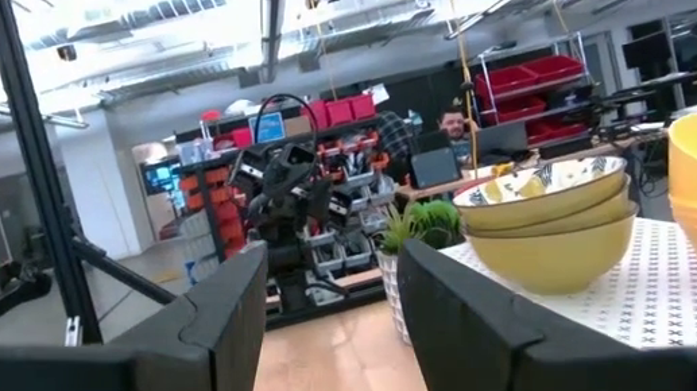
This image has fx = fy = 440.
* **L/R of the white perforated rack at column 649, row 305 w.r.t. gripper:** Right
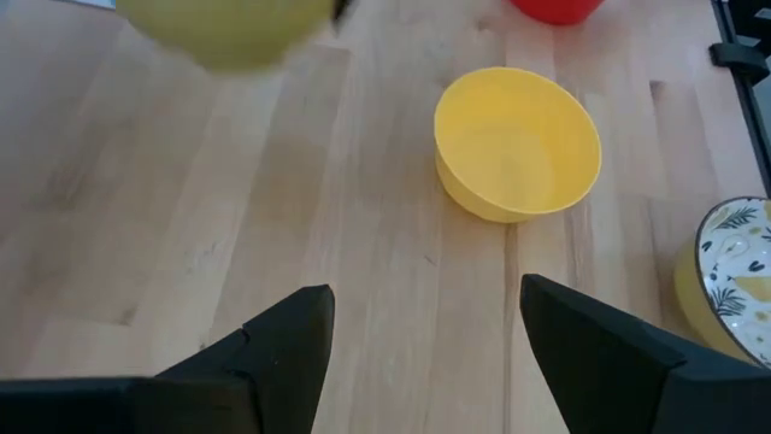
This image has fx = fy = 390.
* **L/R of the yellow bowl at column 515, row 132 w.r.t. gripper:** Right
